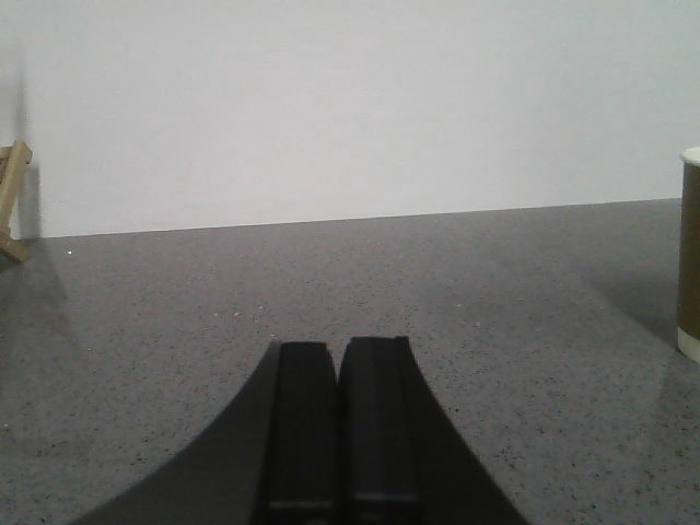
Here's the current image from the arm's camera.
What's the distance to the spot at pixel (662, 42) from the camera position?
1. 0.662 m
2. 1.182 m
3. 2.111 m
1
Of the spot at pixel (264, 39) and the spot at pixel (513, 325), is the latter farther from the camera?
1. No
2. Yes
1
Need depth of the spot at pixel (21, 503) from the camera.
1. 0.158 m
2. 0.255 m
2
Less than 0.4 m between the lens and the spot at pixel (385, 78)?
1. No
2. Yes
1
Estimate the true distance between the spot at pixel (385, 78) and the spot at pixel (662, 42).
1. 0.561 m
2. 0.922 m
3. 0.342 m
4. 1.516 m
3
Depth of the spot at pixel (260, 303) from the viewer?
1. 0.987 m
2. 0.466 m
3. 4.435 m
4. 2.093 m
2
